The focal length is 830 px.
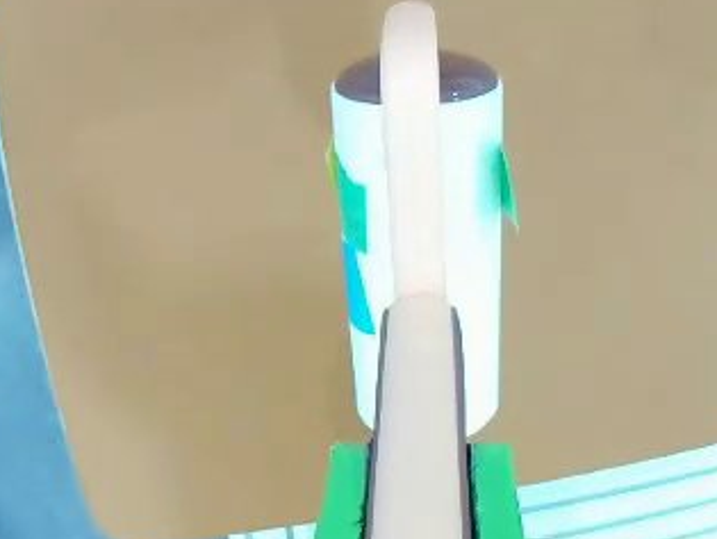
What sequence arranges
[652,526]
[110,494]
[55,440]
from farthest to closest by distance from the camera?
[55,440], [652,526], [110,494]

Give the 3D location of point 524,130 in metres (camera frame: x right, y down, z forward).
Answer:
(0.087, -0.073, 0.423)

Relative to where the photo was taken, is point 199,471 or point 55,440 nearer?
point 199,471

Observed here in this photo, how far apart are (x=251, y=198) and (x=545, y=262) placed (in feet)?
0.531

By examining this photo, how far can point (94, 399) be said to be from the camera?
1.427 ft

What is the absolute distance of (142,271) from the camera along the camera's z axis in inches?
16.58

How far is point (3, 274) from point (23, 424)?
0.837 ft

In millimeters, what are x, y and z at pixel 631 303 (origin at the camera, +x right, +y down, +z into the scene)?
(157, 20, 457)

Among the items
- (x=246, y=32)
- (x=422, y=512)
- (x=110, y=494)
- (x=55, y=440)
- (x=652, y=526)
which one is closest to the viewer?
(x=422, y=512)

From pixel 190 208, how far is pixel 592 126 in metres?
0.217

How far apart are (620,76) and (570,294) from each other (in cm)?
12.4

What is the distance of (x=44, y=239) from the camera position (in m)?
0.410

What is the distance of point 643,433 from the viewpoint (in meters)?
0.479

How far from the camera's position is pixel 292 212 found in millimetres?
422

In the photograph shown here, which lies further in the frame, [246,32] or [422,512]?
[246,32]

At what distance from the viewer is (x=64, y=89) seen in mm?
393

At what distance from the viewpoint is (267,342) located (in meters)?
0.437

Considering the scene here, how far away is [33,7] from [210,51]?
0.095m

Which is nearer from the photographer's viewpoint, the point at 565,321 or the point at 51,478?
the point at 565,321

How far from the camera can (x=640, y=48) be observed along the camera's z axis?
1.378 feet

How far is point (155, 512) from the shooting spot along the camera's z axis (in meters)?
0.457

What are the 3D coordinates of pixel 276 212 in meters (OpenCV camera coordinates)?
(-0.042, -0.029, 0.422)

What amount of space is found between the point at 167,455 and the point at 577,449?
9.47 inches
